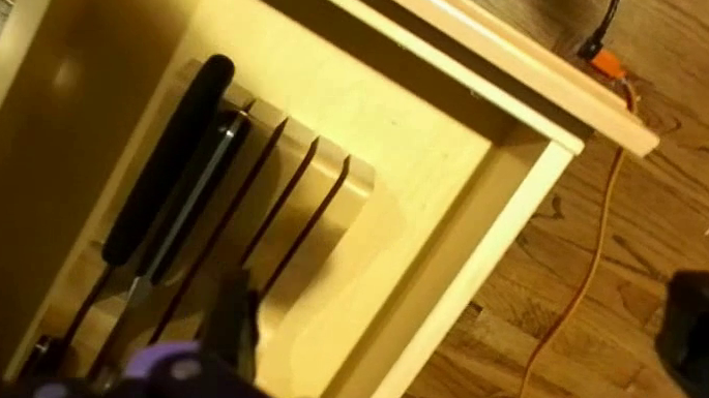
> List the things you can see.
There is an open drawer, a slotted holder with black-handled utensils that look like knives, an orange cord with a black connector, a wood floor, and dark gripper parts at the bottom edge.
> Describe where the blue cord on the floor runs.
The cord on the floor is orange, not blue, and it runs down the right side of the photo beside the drawer.
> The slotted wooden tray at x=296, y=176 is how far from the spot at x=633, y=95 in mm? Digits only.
981
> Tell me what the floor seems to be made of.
The floor seems to be made of wood.
